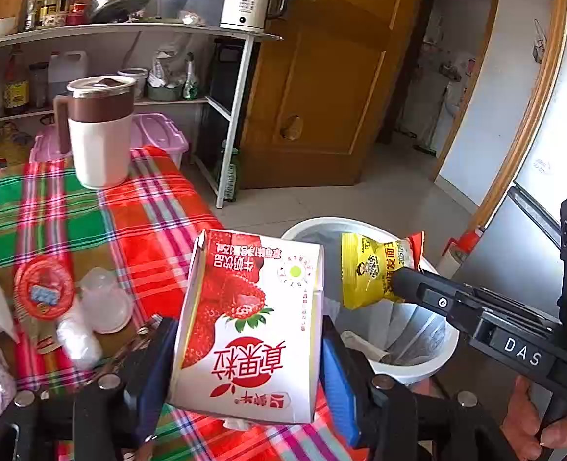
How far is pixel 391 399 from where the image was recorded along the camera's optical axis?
0.223 feet

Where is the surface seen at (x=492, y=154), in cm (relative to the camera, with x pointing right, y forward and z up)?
(168.8, 193.2, 61.1)

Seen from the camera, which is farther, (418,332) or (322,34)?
(322,34)

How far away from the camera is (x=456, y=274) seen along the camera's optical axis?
0.763 metres

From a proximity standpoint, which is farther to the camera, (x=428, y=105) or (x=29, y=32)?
(x=428, y=105)

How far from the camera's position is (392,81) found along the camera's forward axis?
139.1 centimetres

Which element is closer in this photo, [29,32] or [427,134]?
[29,32]

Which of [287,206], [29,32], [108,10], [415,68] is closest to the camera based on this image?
[29,32]

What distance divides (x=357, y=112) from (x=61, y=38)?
1388mm

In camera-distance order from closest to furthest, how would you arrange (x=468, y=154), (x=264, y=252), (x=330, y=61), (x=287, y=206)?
1. (x=264, y=252)
2. (x=330, y=61)
3. (x=287, y=206)
4. (x=468, y=154)

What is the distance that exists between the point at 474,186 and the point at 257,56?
79.64 inches

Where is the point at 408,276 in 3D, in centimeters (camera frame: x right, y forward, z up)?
(7.7, 17.3, -2.7)

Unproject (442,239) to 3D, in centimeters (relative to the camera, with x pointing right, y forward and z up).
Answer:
(96.3, 164.5, -4.1)

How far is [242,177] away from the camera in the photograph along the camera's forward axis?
4.424ft

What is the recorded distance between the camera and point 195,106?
4.168 feet

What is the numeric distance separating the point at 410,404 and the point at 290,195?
1427 millimetres

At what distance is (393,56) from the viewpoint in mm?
1287

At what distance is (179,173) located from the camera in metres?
0.412

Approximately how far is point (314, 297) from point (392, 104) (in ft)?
9.914

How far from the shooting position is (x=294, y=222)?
1.311m

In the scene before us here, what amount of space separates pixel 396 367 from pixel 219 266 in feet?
0.676

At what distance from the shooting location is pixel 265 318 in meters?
0.102

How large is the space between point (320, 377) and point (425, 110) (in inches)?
145.97
